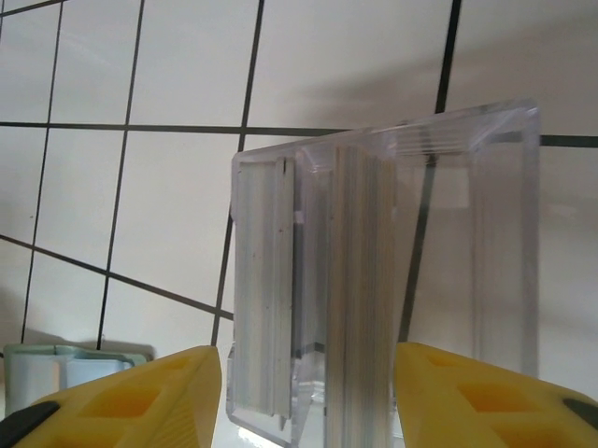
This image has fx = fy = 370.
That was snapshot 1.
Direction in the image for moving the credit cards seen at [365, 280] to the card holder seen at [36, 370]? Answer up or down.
Down
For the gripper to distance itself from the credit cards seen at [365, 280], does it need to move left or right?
Left
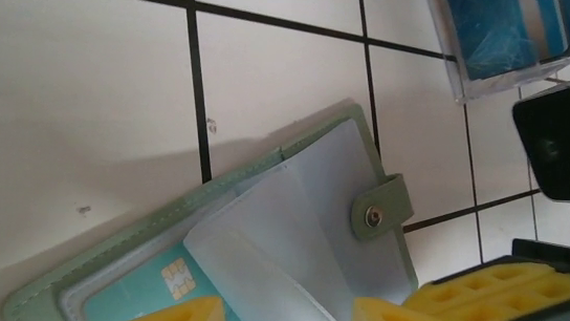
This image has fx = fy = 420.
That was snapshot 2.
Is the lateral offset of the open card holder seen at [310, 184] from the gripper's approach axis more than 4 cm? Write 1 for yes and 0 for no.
0
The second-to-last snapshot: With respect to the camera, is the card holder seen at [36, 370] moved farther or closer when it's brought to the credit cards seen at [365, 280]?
Closer
